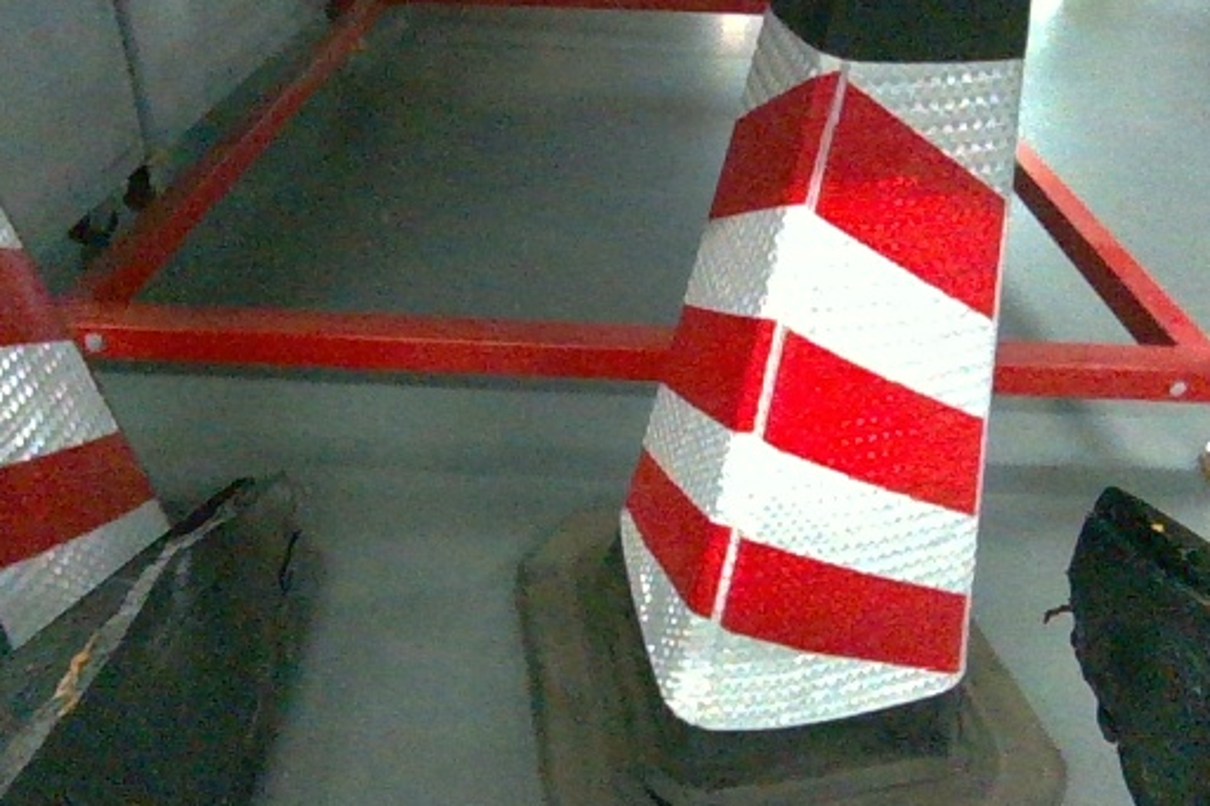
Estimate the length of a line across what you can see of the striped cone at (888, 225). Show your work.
True span ≈ 15.9 cm
Opposite edges: (712, 209), (1003, 237)
Apparent span = √((1003 - 712)² + (237 - 209)²) = 292 px
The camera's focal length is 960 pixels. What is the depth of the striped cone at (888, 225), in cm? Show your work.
Distance from the camera = focal length · true span / apparent span = 960 · 15.9 / 292 = 52.3 cm
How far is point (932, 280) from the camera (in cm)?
49.5
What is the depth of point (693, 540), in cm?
58.4
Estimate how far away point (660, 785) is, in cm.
63.2
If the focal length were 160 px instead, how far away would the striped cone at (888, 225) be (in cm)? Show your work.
Distance from the camera = focal length · true span / apparent span = 160 · 15.9 / 292 = 8.7 cm
